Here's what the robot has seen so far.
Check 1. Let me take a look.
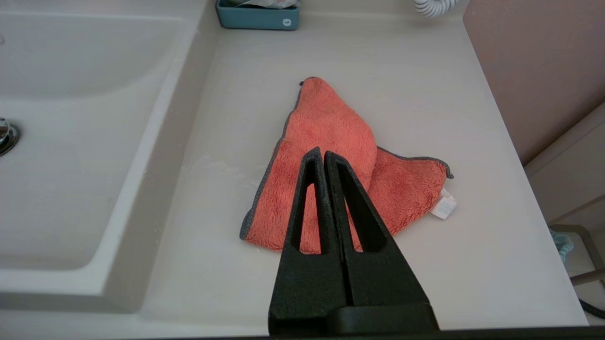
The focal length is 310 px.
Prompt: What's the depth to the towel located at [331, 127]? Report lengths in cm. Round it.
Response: 30 cm

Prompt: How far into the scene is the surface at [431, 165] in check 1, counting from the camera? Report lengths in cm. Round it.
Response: 29 cm

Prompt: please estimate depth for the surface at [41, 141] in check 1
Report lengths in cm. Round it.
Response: 42 cm

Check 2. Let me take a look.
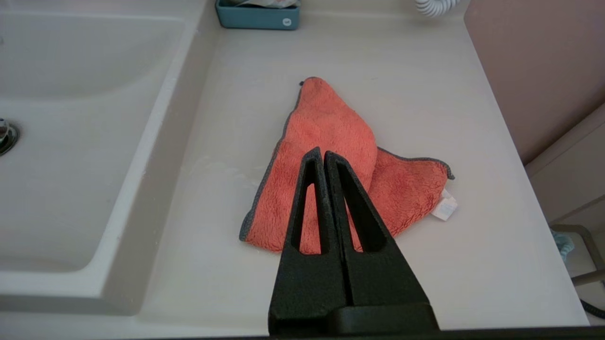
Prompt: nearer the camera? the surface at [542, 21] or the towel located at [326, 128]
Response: The towel located at [326, 128]

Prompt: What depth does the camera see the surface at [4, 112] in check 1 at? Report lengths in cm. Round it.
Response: 45 cm

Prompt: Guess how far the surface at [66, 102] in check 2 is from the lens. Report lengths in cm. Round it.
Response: 43 cm

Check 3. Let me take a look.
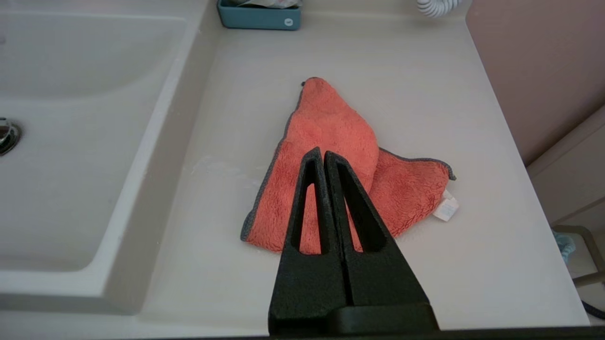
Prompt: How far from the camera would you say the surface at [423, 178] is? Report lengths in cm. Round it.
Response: 28 cm

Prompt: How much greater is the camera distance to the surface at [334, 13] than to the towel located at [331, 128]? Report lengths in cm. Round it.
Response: 12 cm

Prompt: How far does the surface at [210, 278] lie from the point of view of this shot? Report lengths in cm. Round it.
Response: 27 cm

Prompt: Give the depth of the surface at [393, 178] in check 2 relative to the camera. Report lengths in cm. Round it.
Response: 29 cm

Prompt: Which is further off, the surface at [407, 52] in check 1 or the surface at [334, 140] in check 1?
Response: The surface at [407, 52] in check 1

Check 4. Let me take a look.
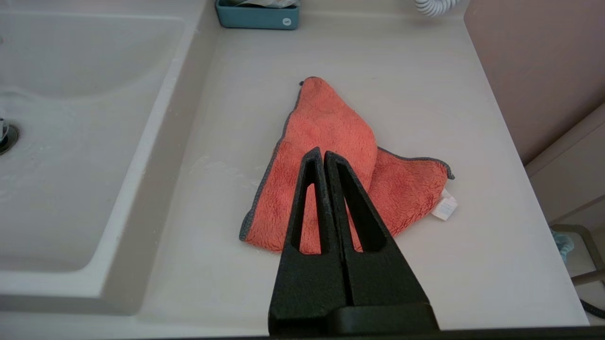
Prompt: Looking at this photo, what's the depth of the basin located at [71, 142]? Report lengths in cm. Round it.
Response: 41 cm

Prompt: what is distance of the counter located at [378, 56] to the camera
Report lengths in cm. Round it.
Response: 39 cm

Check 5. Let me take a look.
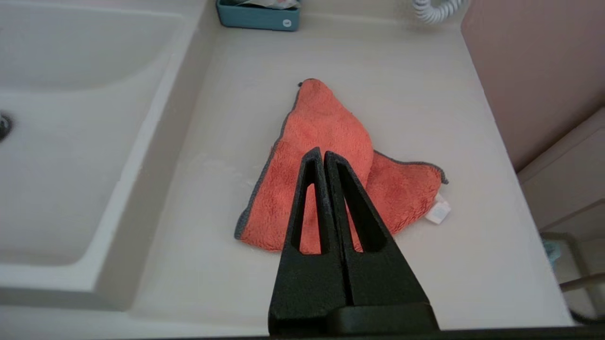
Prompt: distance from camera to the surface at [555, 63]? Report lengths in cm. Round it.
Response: 46 cm

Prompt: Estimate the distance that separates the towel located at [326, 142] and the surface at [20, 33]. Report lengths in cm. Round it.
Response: 42 cm

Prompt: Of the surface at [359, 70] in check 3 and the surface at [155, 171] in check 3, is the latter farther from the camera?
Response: No

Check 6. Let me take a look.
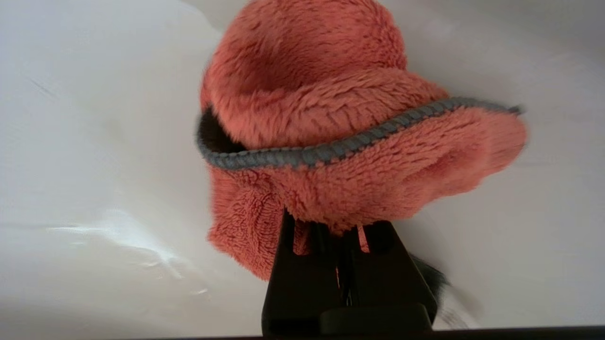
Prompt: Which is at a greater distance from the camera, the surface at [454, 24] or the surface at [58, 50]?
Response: The surface at [58, 50]

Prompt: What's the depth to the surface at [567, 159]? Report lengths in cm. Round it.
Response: 15 cm

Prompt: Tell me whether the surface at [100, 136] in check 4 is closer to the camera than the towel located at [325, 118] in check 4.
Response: No

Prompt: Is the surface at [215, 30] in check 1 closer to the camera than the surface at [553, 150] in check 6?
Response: No

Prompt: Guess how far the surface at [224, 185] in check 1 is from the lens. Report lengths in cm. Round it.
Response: 31 cm

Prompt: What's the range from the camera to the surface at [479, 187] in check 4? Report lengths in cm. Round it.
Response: 31 cm

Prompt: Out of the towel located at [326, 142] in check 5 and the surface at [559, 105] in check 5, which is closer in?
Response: The towel located at [326, 142] in check 5

